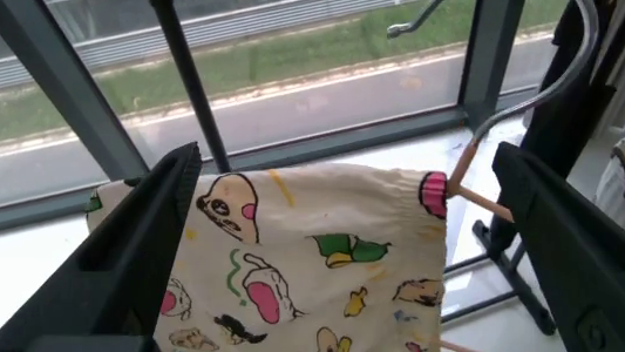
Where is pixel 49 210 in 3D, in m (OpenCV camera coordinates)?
(-0.867, 0.114, 1.263)

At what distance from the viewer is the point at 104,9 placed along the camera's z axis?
97.5cm

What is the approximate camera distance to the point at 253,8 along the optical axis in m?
1.048

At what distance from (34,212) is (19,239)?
0.093 m

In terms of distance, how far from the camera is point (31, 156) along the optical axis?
1.222 metres

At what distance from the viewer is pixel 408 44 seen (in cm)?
120.7

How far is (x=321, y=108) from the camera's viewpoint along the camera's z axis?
4.297ft

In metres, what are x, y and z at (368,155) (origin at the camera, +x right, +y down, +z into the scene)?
(0.191, -0.070, 1.305)

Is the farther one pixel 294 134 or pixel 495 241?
pixel 294 134

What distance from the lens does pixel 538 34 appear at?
128.5 cm

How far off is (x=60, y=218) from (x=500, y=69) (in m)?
1.522

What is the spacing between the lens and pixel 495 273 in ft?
3.353

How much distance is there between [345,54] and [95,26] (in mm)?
707

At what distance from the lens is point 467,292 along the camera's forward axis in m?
1.006

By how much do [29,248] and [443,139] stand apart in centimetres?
139.5

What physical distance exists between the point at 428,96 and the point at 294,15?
22.06 inches

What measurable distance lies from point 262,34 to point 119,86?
17.80 inches

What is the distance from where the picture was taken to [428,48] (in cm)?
121.8

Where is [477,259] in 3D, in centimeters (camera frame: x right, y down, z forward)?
(44.4, 22.5, 103.3)
